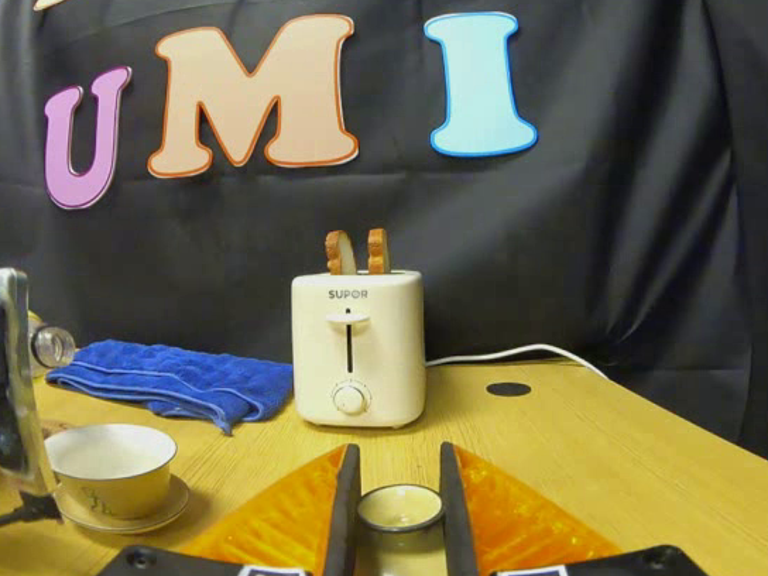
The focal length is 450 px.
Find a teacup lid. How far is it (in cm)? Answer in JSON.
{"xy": [401, 524], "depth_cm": 10.9}
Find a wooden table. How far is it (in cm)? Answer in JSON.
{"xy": [631, 496], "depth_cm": 25.1}
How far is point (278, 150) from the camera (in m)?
0.736
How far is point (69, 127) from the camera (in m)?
0.708
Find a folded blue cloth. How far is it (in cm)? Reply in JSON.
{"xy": [172, 383], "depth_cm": 47.0}
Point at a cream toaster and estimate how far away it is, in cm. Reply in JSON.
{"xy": [359, 348], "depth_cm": 43.0}
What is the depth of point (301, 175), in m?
0.743
